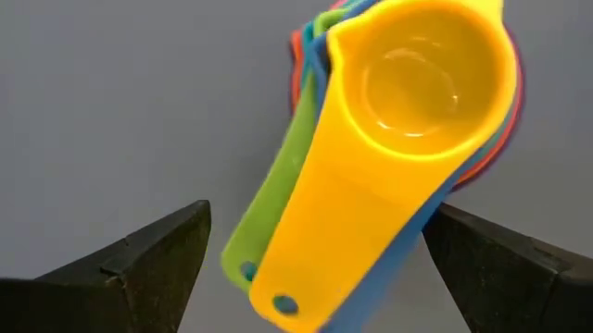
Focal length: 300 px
Checking the point at (525,158) against the point at (89,110), the one with less depth is the point at (525,158).
Straight-line distance, the point at (208,117) to the point at (186,243): 0.099 metres.
The z-distance from the camera to the point at (397,189) is 0.078 metres.
In this image, the depth of the point at (186,243) is roughly 0.087 metres.
The point at (373,166) lies at roughly 0.077 metres from the camera.
distance from the point at (197,224) to the point at (89,110) is roughly 0.147 metres
